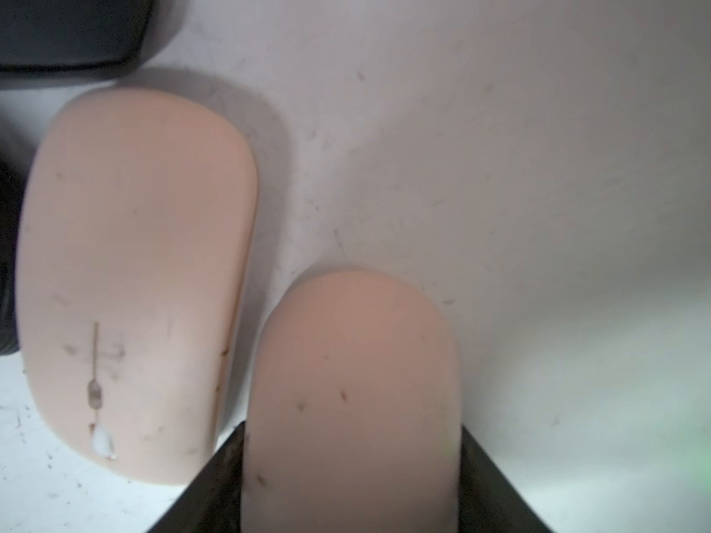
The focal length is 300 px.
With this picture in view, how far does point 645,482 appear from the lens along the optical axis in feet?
0.311

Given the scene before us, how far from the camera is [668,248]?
3.05 inches

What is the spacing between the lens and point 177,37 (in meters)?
0.072

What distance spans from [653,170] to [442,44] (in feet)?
0.190

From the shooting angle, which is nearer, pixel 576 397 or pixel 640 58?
pixel 640 58

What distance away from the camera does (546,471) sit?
0.097 meters

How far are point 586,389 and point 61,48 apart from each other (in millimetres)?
155

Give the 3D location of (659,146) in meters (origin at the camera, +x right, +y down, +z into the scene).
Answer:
(0.072, -0.027, 0.072)

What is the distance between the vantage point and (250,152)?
75 millimetres

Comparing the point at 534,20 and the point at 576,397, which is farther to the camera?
the point at 576,397

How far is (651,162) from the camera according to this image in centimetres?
7.3

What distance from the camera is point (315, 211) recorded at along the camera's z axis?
8.1cm

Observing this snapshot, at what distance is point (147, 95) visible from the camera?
7.0cm

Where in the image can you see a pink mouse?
(353, 392)

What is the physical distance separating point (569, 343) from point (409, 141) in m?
0.069

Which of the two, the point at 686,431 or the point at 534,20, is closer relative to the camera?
the point at 534,20

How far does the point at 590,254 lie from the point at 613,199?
0.013 meters

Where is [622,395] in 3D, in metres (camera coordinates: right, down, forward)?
(0.077, 0.035, 0.089)
